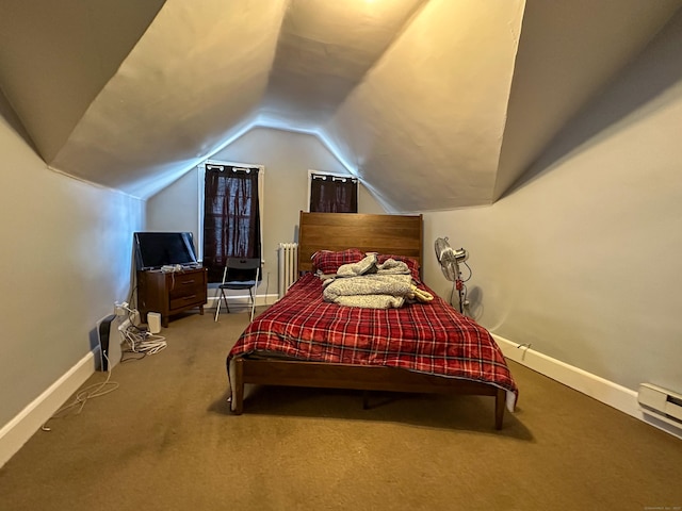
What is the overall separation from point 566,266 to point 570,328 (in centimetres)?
42

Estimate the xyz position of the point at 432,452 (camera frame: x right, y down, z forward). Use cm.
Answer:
(43, 94, 160)

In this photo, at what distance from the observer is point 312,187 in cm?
468

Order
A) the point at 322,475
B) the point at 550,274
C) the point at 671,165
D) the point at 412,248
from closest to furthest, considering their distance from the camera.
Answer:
the point at 322,475
the point at 671,165
the point at 550,274
the point at 412,248

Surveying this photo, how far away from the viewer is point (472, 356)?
1.81 meters

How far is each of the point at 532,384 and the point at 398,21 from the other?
259 cm

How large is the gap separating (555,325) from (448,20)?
2128mm

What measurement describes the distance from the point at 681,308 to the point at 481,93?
1614mm

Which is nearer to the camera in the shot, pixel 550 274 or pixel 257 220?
pixel 550 274

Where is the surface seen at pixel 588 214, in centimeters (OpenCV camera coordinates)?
(159, -26, 216)

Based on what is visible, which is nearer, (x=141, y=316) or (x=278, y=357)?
(x=278, y=357)

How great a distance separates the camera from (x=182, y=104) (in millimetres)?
2311

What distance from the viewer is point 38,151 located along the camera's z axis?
1.75 meters

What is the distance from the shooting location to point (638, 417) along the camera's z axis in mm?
1897

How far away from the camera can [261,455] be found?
5.08 feet

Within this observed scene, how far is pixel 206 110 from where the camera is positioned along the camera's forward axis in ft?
8.80

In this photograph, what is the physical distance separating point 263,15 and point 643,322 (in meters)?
2.81

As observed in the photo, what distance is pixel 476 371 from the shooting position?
178cm

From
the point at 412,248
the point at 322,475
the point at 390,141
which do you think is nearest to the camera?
the point at 322,475

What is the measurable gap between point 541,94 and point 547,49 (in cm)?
31

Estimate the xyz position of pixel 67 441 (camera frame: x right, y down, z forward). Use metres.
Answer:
(-1.29, 0.88, 1.60)

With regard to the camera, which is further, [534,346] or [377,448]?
[534,346]

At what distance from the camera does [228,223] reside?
4.30 meters
